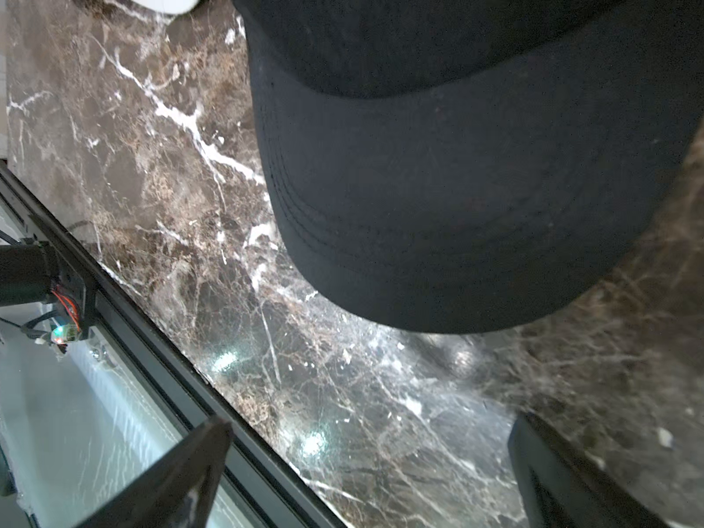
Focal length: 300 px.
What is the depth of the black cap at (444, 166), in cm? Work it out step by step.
True size: about 16.9 cm
Edge pixels: (263, 166), (678, 166)
Size in pixels = 678 - 263 = 415 px
Distance from the camera = focal length * true size / size in pixels = 300 * 16.9 / 415 = 12.2 cm
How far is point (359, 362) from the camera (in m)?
0.154
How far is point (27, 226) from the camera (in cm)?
38.8
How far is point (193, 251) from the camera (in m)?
0.222
